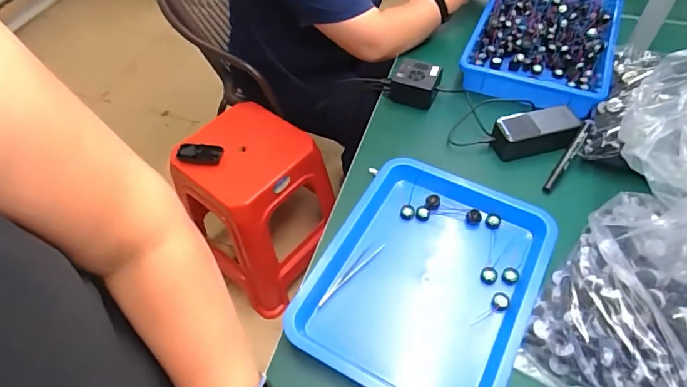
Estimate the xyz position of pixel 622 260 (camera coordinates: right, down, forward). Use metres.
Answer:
(0.316, 0.076, 0.502)

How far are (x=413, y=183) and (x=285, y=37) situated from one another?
572 millimetres

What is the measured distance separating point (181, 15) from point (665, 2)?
1.21 metres

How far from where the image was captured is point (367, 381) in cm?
49.0

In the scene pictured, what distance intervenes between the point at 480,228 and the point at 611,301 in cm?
19.2

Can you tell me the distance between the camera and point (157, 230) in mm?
286

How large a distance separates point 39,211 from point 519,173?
2.120 ft

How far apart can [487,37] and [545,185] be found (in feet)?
1.21

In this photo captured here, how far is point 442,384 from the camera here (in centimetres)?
52.1

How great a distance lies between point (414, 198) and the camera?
26.14 inches

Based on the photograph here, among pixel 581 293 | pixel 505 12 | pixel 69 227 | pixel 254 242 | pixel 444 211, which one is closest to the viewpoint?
pixel 69 227

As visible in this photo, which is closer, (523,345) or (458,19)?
(523,345)

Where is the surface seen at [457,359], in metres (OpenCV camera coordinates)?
(0.139, 0.201, 0.537)

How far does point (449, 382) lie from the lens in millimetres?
522

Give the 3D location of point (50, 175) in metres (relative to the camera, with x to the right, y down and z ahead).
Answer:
(-0.154, -0.009, 0.233)

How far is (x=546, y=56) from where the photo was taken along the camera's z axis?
85.0cm

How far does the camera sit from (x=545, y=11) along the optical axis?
905 millimetres

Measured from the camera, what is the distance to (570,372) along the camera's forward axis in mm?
502

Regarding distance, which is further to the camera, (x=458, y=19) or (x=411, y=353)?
(x=458, y=19)

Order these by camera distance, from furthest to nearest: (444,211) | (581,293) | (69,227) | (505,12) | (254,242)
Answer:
(254,242)
(505,12)
(444,211)
(581,293)
(69,227)

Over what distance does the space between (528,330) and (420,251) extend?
0.547 feet

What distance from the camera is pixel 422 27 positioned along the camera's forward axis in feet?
2.88
